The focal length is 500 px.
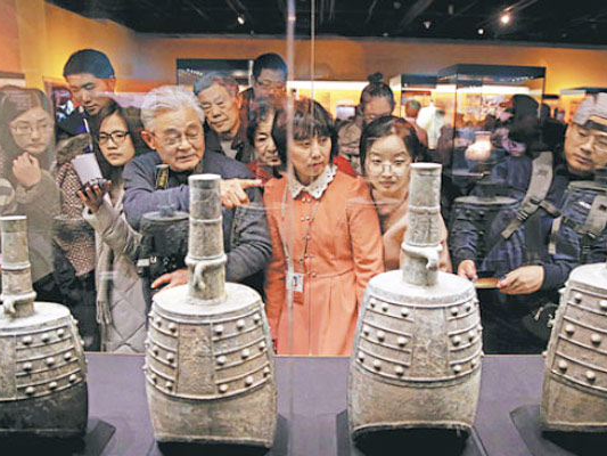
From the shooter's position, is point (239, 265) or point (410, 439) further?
point (239, 265)

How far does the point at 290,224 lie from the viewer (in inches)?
76.4

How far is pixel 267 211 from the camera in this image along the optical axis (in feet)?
6.21

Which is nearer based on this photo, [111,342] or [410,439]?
[410,439]

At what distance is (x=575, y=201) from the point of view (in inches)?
73.1

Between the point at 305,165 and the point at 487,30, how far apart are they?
30.9 inches

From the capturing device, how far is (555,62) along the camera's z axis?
1.61 m

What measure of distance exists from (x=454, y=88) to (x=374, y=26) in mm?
358

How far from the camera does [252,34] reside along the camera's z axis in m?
1.76

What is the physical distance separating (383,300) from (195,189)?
0.52 meters

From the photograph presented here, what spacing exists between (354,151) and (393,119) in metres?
0.18

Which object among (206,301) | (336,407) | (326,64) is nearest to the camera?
(206,301)

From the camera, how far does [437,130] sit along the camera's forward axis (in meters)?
1.78

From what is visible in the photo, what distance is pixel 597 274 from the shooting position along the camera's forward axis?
4.08ft

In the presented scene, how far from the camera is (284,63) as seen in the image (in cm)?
180

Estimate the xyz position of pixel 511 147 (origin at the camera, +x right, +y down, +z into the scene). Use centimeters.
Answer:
(76, -29, 182)

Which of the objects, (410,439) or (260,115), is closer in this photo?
(410,439)

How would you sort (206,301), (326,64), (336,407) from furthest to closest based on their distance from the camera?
(326,64) → (336,407) → (206,301)

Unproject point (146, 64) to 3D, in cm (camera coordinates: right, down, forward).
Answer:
(-55, -58, 178)

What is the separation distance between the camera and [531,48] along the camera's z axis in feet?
5.37

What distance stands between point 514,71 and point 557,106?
7.5 inches

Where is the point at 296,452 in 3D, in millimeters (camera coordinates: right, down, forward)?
(-17, 583, 1301)

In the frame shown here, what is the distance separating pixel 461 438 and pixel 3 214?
6.18 feet
